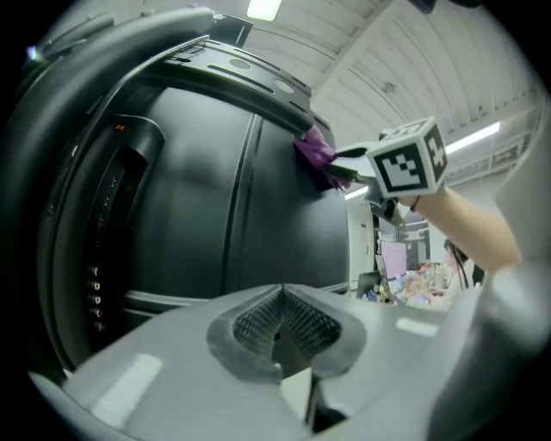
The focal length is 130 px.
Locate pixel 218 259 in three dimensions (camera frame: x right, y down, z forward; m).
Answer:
(-0.066, 0.046, 0.134)

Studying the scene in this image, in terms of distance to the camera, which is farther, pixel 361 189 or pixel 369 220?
pixel 369 220

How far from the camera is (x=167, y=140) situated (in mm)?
124

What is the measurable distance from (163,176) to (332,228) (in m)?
0.29

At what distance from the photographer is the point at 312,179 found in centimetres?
25.3

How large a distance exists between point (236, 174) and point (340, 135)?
2160mm

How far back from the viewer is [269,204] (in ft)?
0.61

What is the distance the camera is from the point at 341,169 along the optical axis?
0.20 meters

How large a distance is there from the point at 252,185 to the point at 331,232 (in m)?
0.18

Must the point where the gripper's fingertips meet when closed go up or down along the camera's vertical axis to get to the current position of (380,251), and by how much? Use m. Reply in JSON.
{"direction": "down", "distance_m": 0.243}

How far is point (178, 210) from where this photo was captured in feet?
0.40

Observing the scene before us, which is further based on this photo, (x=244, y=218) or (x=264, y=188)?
(x=264, y=188)

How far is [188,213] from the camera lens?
127mm

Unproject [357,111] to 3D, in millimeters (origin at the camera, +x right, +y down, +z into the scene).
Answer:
(1016, -1360, 1206)

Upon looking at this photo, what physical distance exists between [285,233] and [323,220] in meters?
0.10

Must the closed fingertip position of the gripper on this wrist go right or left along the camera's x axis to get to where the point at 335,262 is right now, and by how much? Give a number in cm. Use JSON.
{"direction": "right", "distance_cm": 11.0}

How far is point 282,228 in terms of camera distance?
0.619ft

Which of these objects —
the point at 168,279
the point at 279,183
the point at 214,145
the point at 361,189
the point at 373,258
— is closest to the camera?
the point at 168,279

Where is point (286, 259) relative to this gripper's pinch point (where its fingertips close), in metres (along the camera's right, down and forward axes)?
(0.005, 0.006, 0.071)

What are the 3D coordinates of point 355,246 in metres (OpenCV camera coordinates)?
(2.412, 0.872, 3.593)

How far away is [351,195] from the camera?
2667 millimetres

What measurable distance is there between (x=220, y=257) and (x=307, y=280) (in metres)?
0.14

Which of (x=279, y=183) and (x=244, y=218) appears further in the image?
(x=279, y=183)

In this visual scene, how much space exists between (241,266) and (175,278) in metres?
0.07

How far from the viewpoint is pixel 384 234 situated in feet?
11.97

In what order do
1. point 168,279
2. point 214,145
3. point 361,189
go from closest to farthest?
1. point 168,279
2. point 214,145
3. point 361,189

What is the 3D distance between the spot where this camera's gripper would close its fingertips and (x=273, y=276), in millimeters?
61
